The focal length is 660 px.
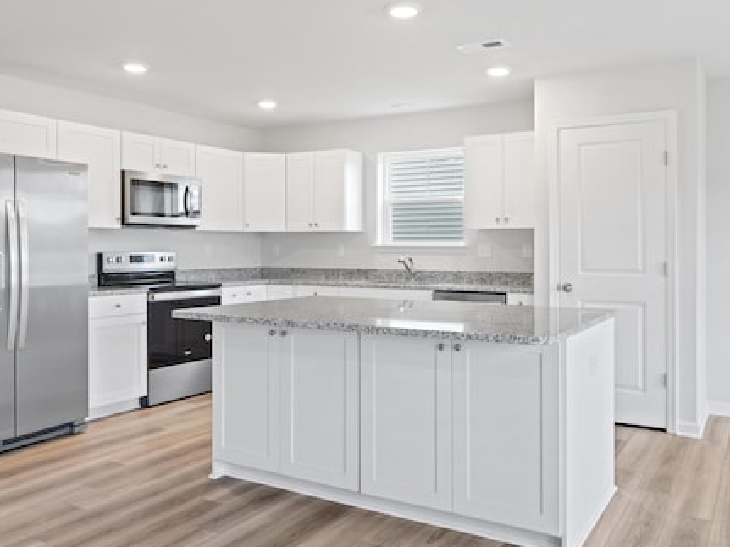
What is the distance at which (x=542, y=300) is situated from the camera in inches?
183

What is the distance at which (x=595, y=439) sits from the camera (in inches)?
112

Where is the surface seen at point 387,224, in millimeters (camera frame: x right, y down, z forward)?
(214, -473, 6291)

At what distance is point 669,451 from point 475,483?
5.95 feet

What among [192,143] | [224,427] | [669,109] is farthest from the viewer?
[192,143]

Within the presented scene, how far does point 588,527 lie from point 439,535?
625 millimetres

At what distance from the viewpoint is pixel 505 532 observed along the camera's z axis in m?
2.68

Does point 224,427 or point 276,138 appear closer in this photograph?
point 224,427

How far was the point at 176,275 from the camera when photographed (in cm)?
593

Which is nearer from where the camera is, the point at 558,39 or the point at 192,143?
the point at 558,39

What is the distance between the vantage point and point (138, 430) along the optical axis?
4388 mm

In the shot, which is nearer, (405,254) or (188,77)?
(188,77)

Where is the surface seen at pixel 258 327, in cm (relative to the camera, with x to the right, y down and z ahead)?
(-52, 27, 325)

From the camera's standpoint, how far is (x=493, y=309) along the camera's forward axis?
3292mm

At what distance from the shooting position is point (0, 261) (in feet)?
12.5

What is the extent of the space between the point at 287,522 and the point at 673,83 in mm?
3522

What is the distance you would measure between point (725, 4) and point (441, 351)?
2267 millimetres

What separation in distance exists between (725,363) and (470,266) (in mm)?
2129

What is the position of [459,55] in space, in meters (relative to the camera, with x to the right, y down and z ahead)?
(0.60, -1.37, 4.08)

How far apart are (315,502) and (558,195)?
267 centimetres

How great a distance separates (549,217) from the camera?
181 inches

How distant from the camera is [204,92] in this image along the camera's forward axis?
5.16m

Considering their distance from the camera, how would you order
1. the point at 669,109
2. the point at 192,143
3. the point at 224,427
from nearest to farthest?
the point at 224,427 → the point at 669,109 → the point at 192,143
